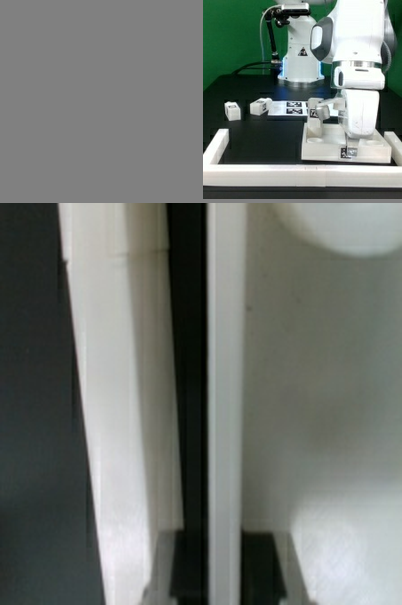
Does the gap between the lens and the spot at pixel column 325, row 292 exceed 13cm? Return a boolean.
False

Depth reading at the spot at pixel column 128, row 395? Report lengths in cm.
8.8

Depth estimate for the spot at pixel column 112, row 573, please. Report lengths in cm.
10.1

